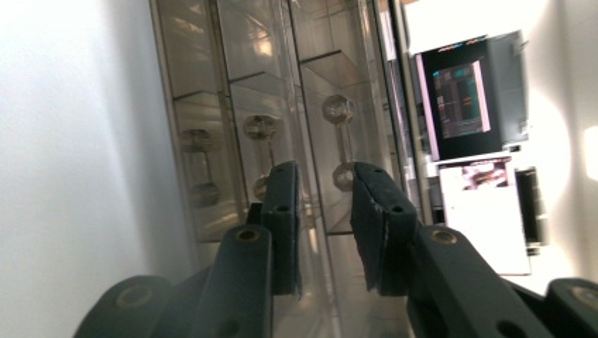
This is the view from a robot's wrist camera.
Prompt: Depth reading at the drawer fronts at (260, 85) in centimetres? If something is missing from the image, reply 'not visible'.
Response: 13.2 centimeters from the camera.

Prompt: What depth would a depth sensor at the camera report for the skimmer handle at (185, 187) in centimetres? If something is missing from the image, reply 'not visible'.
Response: not visible

